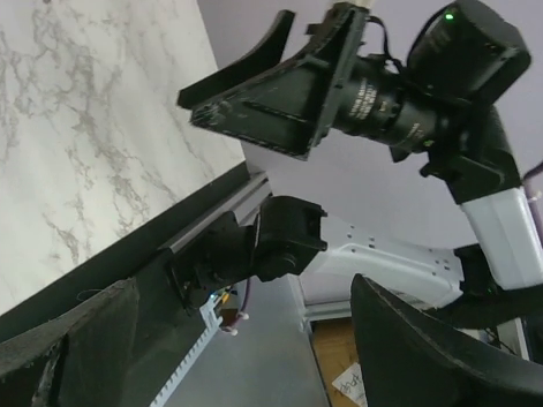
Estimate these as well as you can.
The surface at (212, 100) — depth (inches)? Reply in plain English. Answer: Looking through the camera, the surface at (212, 100) is about 11.3 in away.
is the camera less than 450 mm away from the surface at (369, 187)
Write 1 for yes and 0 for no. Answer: 0
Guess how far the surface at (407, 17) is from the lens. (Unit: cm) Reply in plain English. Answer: Looking through the camera, the surface at (407, 17) is about 70.8 cm away.
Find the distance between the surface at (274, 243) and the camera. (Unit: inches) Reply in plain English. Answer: The camera sees the surface at (274, 243) at a depth of 19.3 in.
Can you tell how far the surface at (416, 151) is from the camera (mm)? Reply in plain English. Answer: From the viewpoint of this photo, the surface at (416, 151) is 384 mm away.
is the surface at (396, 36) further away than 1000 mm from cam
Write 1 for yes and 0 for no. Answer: 0
